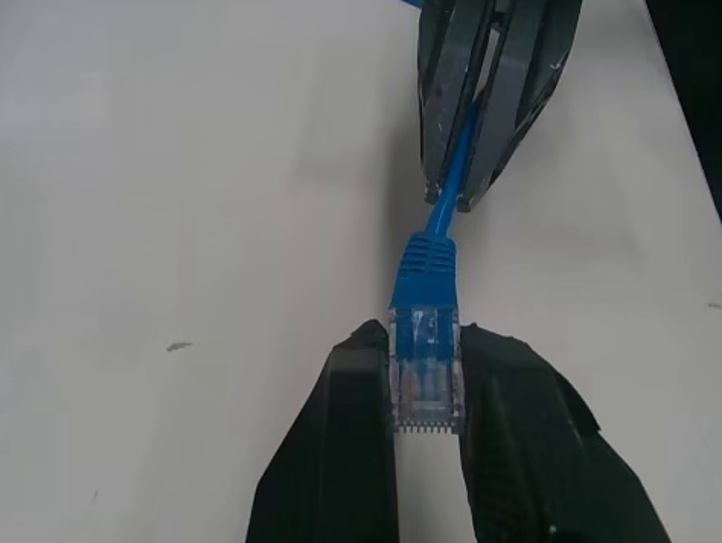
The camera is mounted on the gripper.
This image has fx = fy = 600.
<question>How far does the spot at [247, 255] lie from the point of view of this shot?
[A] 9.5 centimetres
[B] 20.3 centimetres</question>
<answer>B</answer>
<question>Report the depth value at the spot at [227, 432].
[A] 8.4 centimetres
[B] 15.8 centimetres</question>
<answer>B</answer>
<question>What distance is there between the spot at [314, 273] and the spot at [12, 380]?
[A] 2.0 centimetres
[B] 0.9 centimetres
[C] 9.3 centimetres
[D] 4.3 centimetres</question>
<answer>C</answer>
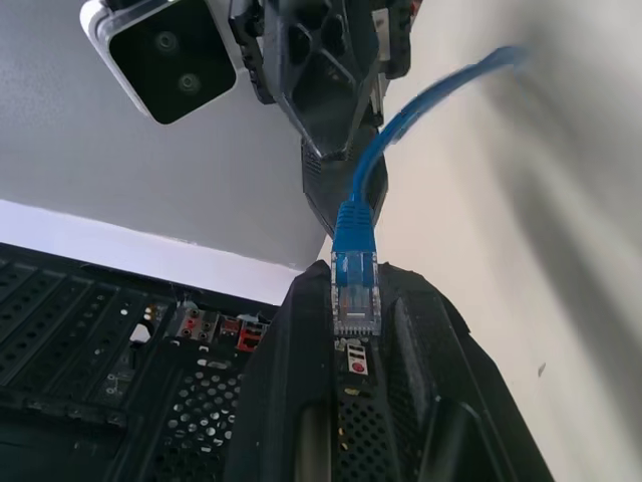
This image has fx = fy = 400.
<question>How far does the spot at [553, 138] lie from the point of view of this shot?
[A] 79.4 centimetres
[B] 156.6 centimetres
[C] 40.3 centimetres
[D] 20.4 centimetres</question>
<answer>D</answer>
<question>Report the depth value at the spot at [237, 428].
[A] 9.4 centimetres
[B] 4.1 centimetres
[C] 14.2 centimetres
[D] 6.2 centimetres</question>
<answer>D</answer>
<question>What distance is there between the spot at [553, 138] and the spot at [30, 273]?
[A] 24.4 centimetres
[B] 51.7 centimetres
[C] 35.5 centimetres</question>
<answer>C</answer>
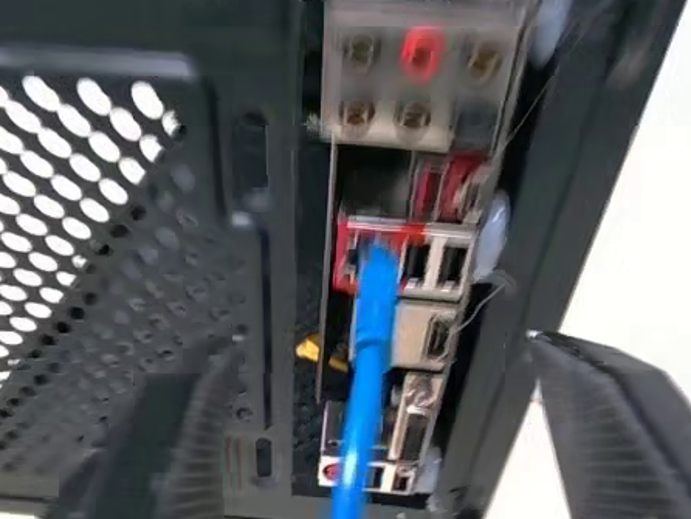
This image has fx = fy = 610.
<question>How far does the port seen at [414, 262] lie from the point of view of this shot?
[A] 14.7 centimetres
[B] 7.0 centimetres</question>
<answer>A</answer>
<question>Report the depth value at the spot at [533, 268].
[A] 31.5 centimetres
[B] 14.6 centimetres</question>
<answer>B</answer>
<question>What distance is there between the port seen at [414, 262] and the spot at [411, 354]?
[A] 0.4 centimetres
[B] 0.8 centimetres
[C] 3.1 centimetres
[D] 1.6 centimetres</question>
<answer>C</answer>
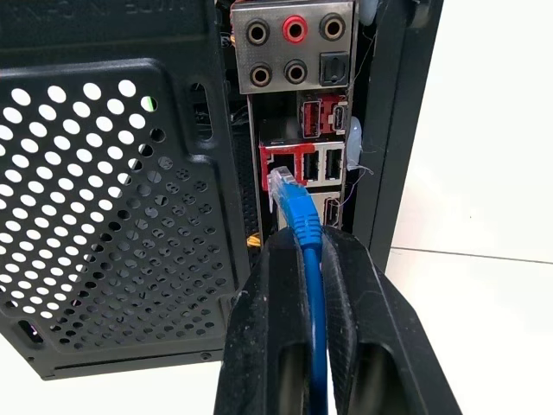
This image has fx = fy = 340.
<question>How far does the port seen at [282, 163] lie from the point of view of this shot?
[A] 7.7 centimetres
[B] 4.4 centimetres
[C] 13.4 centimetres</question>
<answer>C</answer>
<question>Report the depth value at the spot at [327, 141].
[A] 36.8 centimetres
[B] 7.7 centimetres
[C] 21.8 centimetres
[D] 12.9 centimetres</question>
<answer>D</answer>
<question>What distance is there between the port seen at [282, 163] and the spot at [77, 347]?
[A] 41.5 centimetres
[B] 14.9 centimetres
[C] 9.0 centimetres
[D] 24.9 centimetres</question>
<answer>B</answer>
